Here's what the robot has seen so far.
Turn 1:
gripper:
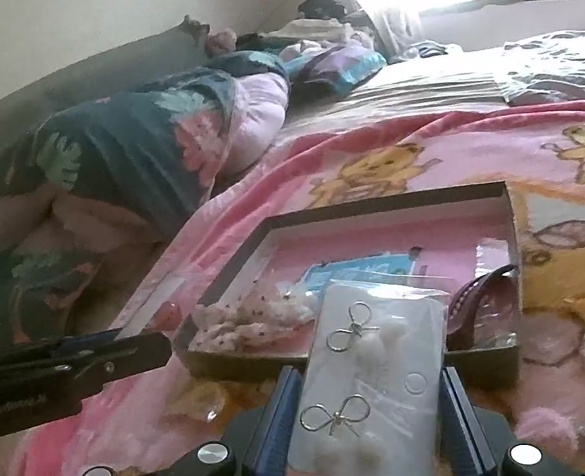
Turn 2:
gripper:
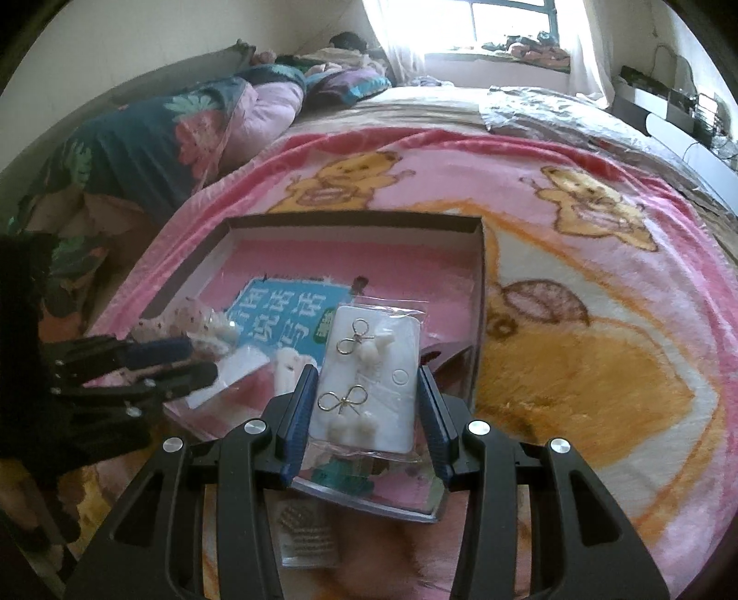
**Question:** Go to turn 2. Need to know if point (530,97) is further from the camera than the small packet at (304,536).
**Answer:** Yes.

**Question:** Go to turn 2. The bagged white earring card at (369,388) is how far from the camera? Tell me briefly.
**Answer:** Depth: 10.7 cm.

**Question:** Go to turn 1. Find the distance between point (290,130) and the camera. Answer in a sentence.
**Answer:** I'd say 112.2 cm.

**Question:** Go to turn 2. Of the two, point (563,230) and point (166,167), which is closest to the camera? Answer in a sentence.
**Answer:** That's point (563,230).

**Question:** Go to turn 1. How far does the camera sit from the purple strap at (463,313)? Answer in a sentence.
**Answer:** I'd estimate 24.9 cm.

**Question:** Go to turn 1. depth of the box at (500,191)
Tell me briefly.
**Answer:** Somewhere near 36.4 cm.

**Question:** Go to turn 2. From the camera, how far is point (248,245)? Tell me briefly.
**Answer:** Somewhere near 32.2 cm.

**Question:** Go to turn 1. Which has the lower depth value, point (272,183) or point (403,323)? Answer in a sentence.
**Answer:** That's point (403,323).

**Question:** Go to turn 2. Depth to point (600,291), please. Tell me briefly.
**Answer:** About 18.9 cm.

